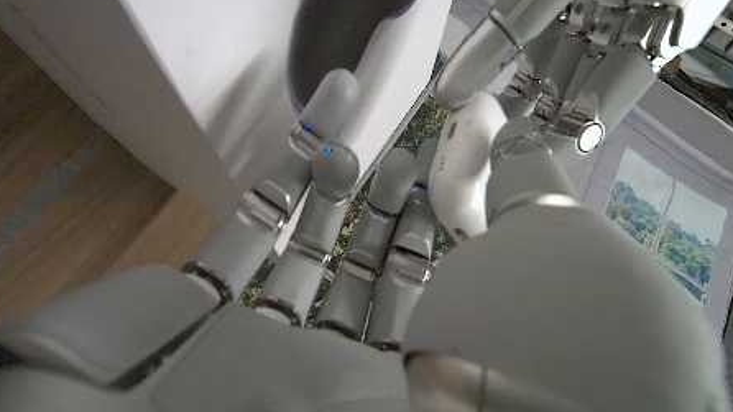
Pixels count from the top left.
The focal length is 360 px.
> which is nearer, the box at pixel <209, 53> or the point at <730, 92>
Use a full sentence.
Comparing the box at pixel <209, 53> and the point at <730, 92>, the smaller distance from the camera belongs to the box at pixel <209, 53>.
> Are the camera and the point at <324, 48> separated by more than 8 cm? (Y/N)
Y
> How distant is the box at pixel <209, 53> from the white case at pixel <464, 169>? Measure in centimetres. Use a full sentence.
The distance of the white case at pixel <464, 169> from the box at pixel <209, 53> is about 9.4 cm.
> What is the depth value of the mat at pixel <365, 5>? Measure in centimetres. Use a full sentence.
Along the camera's viewing axis, the mat at pixel <365, 5> is 20.4 cm out.
> What's the depth of the white case at pixel <464, 169> in this frame? Measure in centimetres. Use a full sentence.
The depth of the white case at pixel <464, 169> is 13.8 cm.
